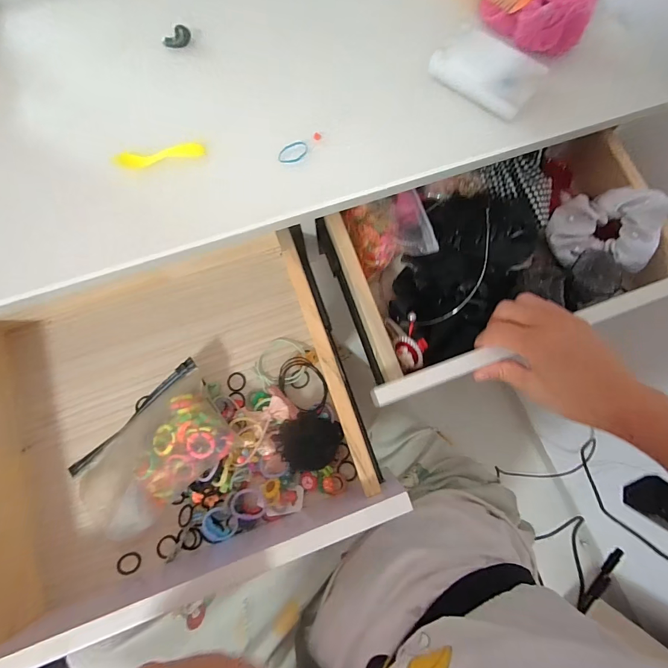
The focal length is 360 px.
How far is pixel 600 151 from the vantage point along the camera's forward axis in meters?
0.399

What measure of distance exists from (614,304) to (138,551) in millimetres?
536

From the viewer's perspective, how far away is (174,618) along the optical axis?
0.491 meters

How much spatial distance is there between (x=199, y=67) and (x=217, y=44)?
36mm

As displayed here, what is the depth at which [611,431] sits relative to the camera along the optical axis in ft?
0.855

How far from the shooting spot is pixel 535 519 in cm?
100.1

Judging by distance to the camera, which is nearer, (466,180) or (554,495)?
(466,180)

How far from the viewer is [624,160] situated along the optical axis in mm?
384

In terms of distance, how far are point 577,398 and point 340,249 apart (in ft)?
0.813

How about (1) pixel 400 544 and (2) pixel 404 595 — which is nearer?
(2) pixel 404 595

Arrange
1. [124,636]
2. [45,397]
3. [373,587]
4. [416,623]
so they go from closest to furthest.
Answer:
1. [416,623]
2. [373,587]
3. [45,397]
4. [124,636]

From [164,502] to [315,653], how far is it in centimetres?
22.1

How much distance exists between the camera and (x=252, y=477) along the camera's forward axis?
1.258ft

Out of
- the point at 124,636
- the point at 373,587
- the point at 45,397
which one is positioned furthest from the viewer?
the point at 124,636

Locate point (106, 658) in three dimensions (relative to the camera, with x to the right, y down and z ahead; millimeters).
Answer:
(-289, 412, 488)

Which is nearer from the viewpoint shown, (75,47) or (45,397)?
(75,47)

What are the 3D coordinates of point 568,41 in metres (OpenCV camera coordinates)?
(0.238, -0.297, 0.338)

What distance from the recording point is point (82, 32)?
1.120 feet

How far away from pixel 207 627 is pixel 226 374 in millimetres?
342

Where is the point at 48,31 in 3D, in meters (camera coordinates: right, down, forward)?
(-0.274, -0.292, 0.342)

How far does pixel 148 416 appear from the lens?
37.3 centimetres

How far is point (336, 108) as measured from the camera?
38.1 centimetres

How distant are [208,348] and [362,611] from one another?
0.314m
